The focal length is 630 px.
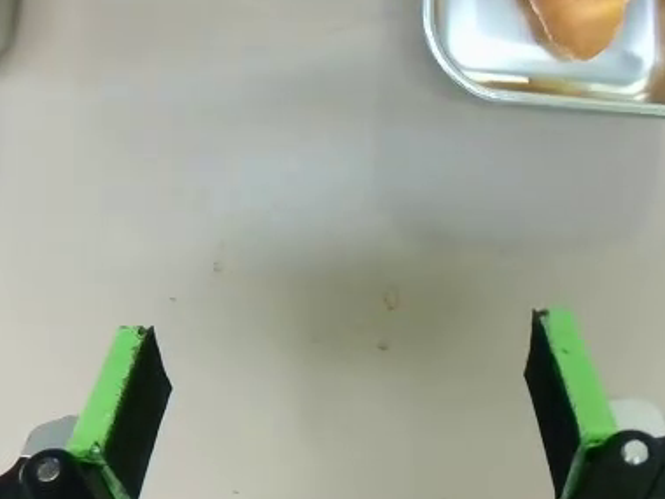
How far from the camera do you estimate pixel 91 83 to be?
0.258m

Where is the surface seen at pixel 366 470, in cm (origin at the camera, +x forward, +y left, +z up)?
(28.9, -1.6, -10.5)

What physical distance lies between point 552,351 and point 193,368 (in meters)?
0.199

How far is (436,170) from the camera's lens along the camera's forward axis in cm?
26.2

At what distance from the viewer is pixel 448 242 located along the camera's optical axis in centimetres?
26.8

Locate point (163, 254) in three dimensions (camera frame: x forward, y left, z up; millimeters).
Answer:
(272, 74, -3)

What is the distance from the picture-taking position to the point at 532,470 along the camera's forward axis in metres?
0.288

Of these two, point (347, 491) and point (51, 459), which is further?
point (347, 491)

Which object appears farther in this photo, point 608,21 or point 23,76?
point 23,76

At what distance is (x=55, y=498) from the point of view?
0.283ft

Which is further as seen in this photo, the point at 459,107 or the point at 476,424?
the point at 476,424

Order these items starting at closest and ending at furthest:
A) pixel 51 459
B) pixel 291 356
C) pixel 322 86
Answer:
pixel 51 459 < pixel 322 86 < pixel 291 356

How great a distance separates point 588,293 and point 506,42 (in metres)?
0.117

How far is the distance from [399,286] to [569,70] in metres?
0.119

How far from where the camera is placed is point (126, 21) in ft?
0.830

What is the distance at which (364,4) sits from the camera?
0.249 metres

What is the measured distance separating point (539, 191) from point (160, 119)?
0.167 m

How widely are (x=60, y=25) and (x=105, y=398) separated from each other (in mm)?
207

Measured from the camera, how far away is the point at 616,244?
26.7 centimetres

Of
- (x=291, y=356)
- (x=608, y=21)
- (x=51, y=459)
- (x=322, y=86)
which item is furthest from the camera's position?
(x=291, y=356)

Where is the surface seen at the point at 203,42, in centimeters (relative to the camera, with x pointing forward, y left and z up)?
(25.4, 5.5, 8.7)

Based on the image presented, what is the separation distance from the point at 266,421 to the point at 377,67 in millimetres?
166

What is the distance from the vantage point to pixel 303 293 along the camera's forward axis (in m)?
0.273
